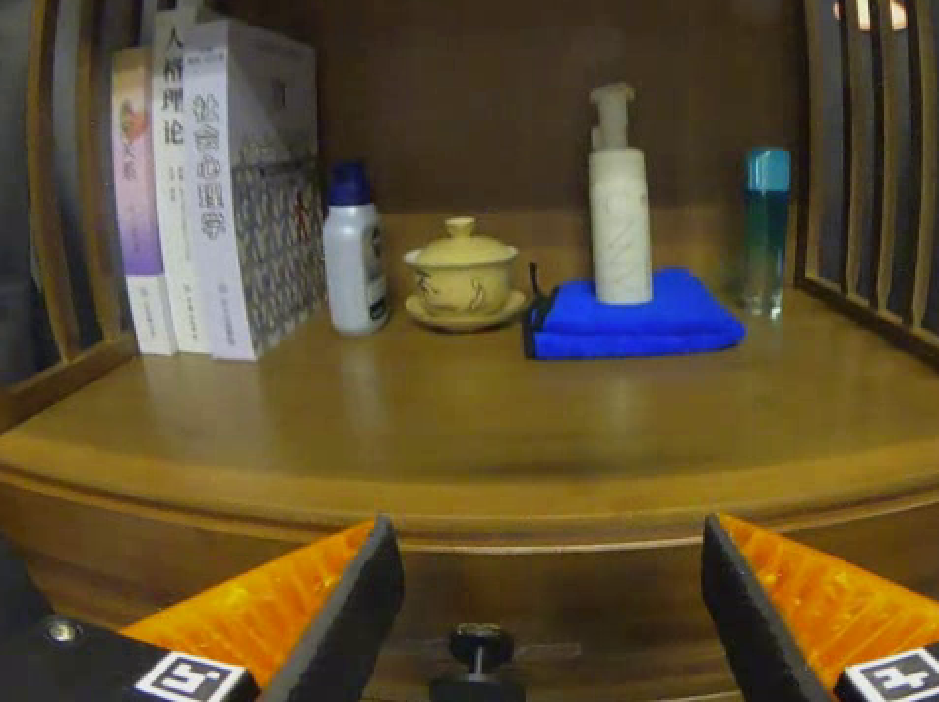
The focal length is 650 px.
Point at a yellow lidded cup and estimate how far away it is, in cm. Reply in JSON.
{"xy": [461, 274], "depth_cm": 42.4}
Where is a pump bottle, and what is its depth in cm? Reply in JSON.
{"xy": [619, 211], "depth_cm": 45.8}
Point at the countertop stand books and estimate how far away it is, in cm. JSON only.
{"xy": [219, 193], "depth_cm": 35.9}
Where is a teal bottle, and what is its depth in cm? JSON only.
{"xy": [768, 231], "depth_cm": 45.9}
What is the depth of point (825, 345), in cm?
39.0
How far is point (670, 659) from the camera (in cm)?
21.8
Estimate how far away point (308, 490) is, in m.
0.237
